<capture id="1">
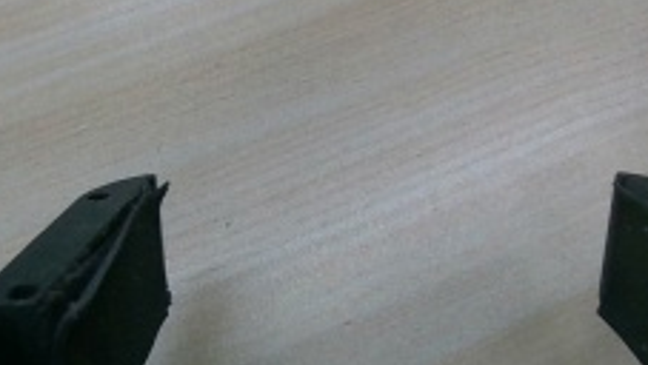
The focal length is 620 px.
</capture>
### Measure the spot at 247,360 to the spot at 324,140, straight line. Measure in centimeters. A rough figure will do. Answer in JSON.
{"estimate_cm": 5}

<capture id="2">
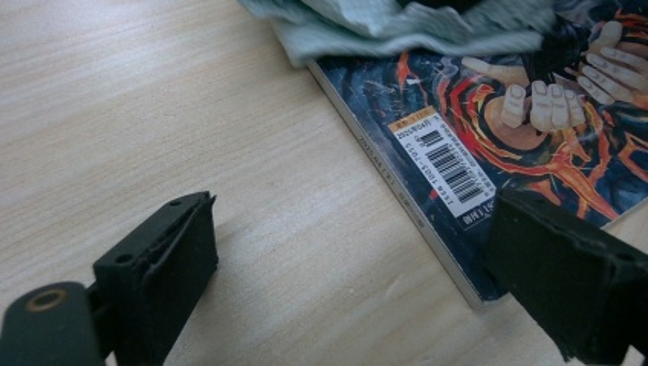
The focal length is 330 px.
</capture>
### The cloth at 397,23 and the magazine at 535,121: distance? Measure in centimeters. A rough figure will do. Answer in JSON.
{"estimate_cm": 7}

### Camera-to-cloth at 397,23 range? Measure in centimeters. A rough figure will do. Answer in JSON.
{"estimate_cm": 13}

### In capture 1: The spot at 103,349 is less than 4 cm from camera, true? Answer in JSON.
{"estimate": false}

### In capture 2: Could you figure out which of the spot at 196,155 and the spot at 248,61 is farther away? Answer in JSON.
{"estimate": "spot at 248,61"}

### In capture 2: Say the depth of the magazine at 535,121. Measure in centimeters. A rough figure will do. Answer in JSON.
{"estimate_cm": 12}

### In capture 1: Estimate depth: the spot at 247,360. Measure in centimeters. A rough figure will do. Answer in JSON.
{"estimate_cm": 11}

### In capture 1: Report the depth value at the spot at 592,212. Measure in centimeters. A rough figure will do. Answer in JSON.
{"estimate_cm": 12}

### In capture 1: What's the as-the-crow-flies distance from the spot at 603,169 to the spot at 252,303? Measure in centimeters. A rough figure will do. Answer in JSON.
{"estimate_cm": 8}

